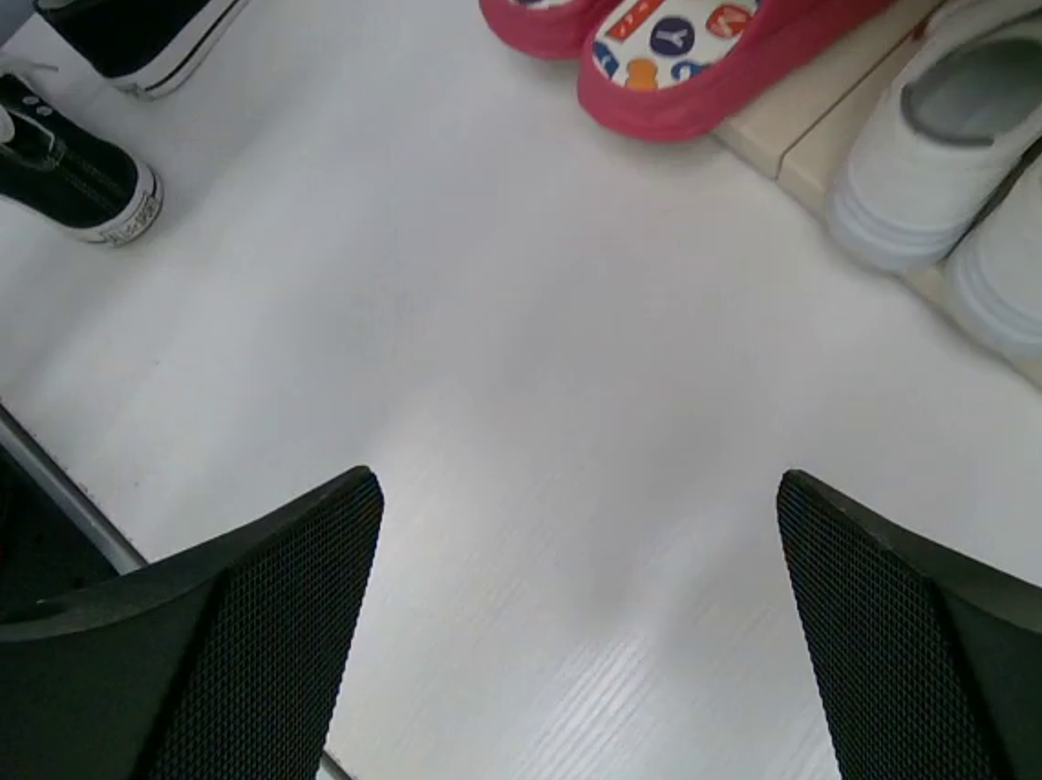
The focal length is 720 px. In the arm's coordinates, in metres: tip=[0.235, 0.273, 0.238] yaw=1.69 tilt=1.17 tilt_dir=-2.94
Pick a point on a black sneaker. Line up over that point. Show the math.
Black sneaker: pixel (66, 174)
Spot straight below the gripper: (660, 561)
Error right in the picture ≈ -0.332 m
Error up in the picture ≈ 0.214 m
Picture right, in the arm's axes = (cos(yaw), sin(yaw)) = (cos(1.69), sin(1.69)) = (-0.119, 0.993)
Picture up, in the arm's axes = (-sin(yaw), cos(yaw)) = (-0.993, -0.119)
Move = error right × picture right + error up × picture up = -0.332 × (-0.119, 0.993) + 0.214 × (-0.993, -0.119) = (-0.173, -0.355) m
Target = tip + move = (0.235, 0.273) + (-0.173, -0.355) = (0.062, -0.082) m
Distance to move = √((-0.173)² + (-0.355)²) = 0.395 m
Lined up before moving (within 0.02 m)? 0.395 ≥ 0.02, so no
